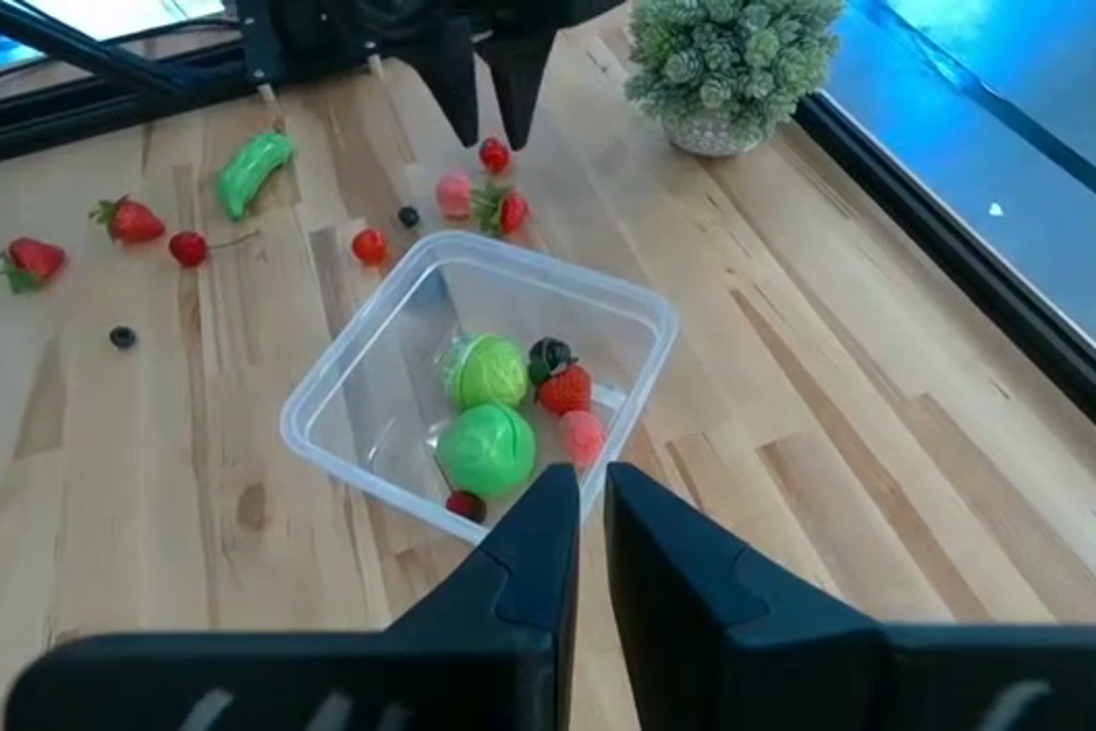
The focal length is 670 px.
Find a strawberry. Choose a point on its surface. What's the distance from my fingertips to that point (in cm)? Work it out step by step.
Where the fingertips would meet: at (591, 491), depth ≈ 10.9 cm
Strawberry: at (133, 225), depth ≈ 53.1 cm
Ahead = object depth - fingertip depth = 53.1 - 10.9 = 42.2 cm
Right of the fingertips ≈ -32.2 cm
Down from the fingertips ≈ -13.8 cm
Distance = sqrt(ahead^2 + right^2 + down^2) = sqrt(42.2^2 + (-32.2)^2 + (-13.8)^2) = 54.8 cm
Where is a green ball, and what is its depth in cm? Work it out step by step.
Position in the image: (488, 445)
Edge pixels: (445, 472), (530, 429)
Span in pixels = sqrt((530 - 445)^2 + (472 - 429)^2) = 95 px
Actual span ≈ 5.2 cm
Depth = focal length * actual span / span in pixels = 670 * 5.2 / 95 = 36.7 cm
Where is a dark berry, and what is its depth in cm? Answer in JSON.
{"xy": [125, 335], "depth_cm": 48.0}
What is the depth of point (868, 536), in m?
0.357
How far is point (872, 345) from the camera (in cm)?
42.8
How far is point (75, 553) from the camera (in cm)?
39.1
